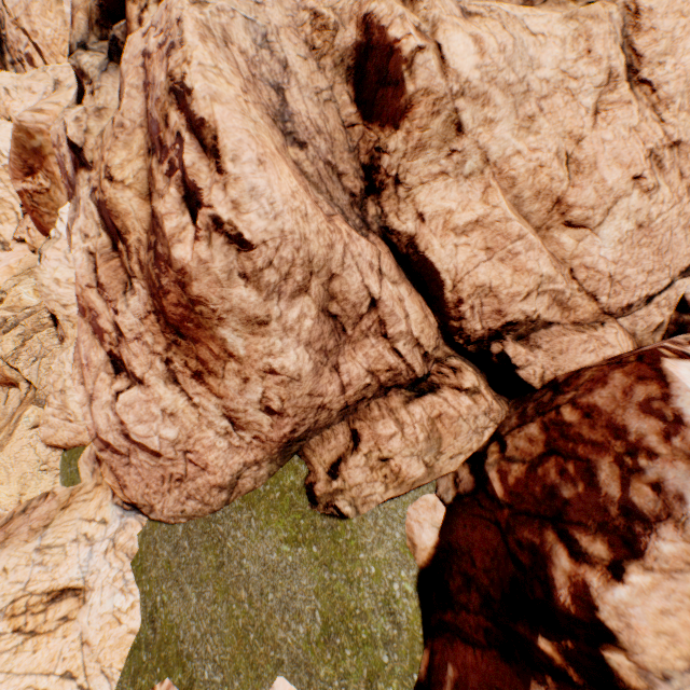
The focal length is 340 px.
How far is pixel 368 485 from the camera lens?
16.4ft

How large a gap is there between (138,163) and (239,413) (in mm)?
3631

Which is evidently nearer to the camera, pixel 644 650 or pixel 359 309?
pixel 644 650

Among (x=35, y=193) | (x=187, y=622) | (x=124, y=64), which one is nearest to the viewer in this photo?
(x=124, y=64)

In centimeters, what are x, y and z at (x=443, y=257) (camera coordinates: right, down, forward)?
(135, -121, 474)

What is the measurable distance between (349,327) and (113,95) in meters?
6.05

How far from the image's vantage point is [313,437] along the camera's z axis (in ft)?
17.7

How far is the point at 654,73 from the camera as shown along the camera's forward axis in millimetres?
4359

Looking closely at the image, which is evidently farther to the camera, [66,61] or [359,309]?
[66,61]

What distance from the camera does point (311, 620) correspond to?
4.85 metres

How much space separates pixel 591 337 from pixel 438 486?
3.06m

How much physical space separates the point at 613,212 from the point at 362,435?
15.1 ft

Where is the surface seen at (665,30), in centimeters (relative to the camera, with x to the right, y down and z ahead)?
(395, -387, 425)

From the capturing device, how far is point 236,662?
5.07m

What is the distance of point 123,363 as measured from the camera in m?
5.46

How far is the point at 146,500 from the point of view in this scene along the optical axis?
6184mm

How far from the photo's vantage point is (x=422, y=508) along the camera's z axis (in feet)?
16.7

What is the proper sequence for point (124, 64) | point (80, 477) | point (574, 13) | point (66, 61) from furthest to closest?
point (66, 61)
point (80, 477)
point (124, 64)
point (574, 13)

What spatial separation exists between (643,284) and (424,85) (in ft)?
13.2

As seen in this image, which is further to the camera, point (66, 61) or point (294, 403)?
point (66, 61)

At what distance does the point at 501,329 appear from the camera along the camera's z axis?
199 inches

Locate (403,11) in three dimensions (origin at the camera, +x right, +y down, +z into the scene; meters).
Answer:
(0.66, -3.76, 3.88)

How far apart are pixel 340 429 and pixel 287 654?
3158 mm
